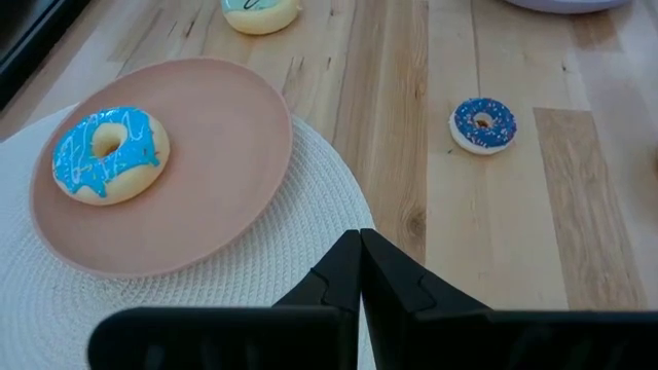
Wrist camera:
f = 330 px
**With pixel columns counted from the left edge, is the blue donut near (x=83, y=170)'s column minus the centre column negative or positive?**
negative

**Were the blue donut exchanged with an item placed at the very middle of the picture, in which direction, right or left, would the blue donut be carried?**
right

